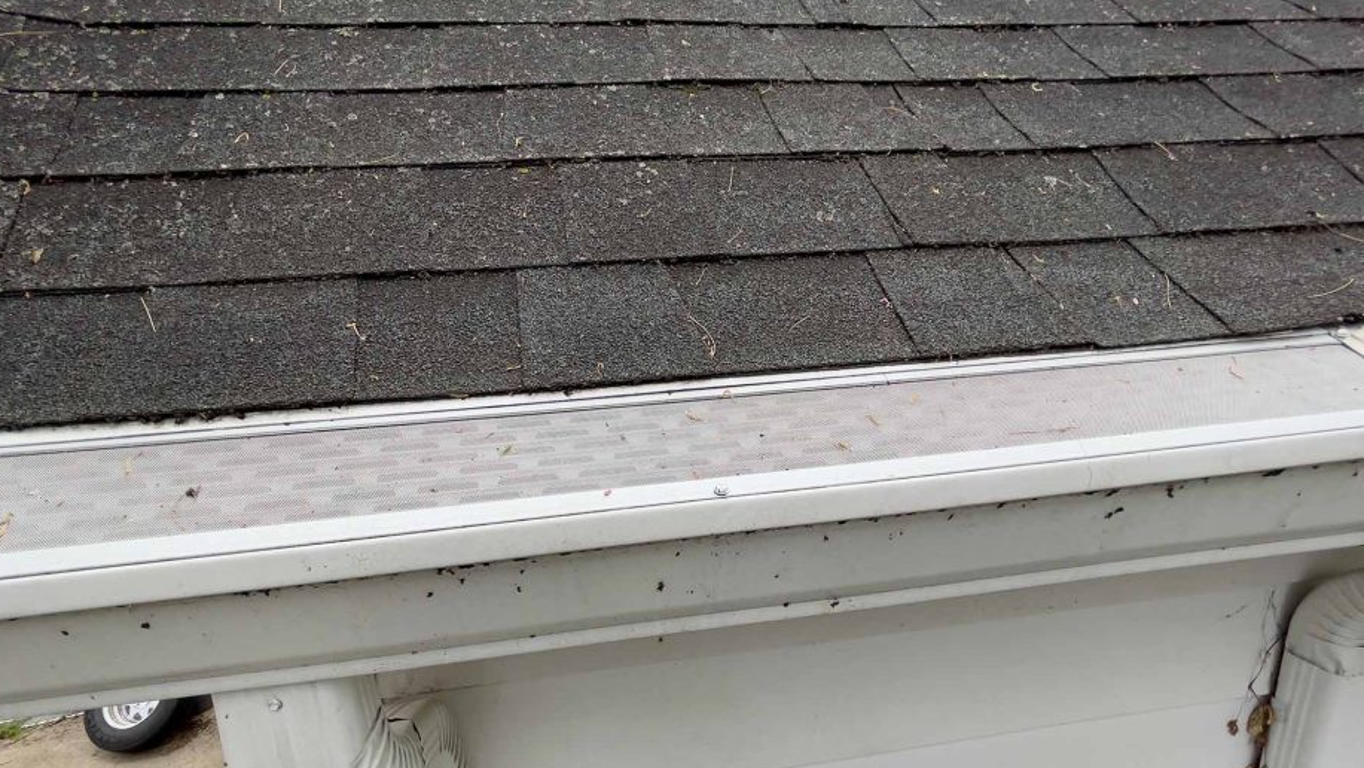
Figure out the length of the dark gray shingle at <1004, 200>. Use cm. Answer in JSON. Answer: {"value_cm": 32.4}
